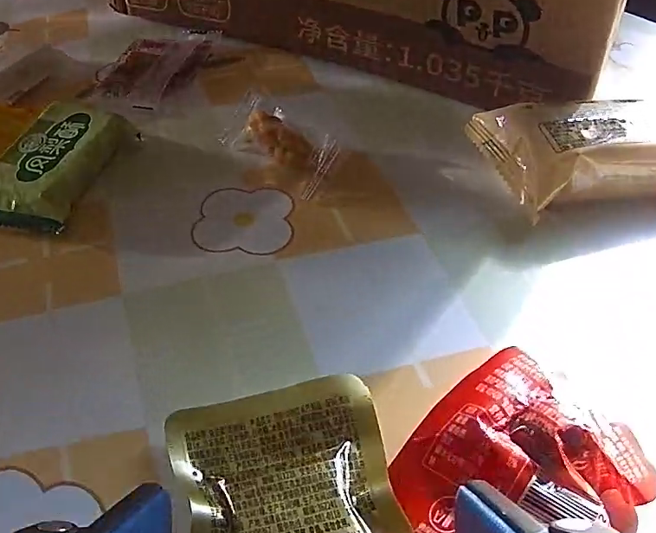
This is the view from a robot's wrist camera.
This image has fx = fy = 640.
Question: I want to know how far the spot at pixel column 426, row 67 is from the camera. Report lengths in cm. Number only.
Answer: 29.7

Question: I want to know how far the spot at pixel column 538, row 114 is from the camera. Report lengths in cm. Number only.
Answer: 25.0

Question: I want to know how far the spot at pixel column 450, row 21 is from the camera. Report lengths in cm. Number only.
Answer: 27.5

